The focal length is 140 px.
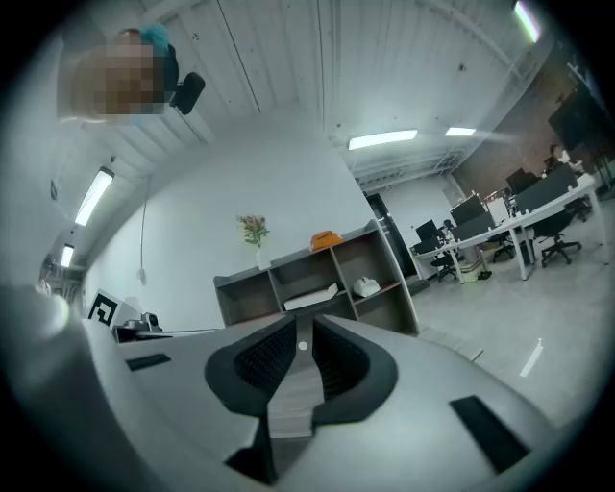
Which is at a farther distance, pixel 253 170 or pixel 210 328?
pixel 253 170

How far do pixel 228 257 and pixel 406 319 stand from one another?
3.644 ft

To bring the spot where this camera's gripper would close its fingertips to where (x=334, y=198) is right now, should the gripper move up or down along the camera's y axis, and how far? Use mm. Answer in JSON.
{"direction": "up", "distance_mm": 344}

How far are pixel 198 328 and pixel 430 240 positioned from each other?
3.85 meters

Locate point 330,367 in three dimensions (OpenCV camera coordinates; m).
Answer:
(0.015, 0.083, 0.079)

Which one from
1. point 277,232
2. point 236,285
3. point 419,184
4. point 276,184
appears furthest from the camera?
point 419,184

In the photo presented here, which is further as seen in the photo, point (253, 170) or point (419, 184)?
point (419, 184)

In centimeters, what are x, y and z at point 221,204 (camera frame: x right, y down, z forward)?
(-64.2, -29.9, 97.8)

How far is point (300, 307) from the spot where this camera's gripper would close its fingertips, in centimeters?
52.5

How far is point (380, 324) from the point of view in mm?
690

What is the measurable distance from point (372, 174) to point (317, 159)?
2809mm

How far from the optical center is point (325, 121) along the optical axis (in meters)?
1.64

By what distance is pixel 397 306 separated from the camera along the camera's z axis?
0.69 meters

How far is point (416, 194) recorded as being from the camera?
11.845 ft

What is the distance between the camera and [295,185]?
943 millimetres

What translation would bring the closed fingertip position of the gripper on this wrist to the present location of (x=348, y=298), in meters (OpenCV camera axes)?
(0.202, 0.204, 0.541)

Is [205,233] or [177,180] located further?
[177,180]

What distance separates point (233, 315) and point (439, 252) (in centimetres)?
352.3

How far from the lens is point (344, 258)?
79.0cm

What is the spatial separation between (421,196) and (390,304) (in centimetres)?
447.4

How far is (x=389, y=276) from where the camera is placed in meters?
0.71

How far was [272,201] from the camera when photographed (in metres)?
0.93

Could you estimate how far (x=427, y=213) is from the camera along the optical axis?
3434 millimetres

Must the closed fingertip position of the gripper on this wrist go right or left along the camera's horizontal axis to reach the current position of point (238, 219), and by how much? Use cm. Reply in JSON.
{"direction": "left", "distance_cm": 34.6}

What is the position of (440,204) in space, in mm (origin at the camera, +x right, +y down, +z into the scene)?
(4059, -1213, 3408)

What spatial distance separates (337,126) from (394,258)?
6.910ft

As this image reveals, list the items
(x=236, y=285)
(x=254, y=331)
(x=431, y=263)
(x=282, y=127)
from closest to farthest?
(x=254, y=331) → (x=236, y=285) → (x=282, y=127) → (x=431, y=263)
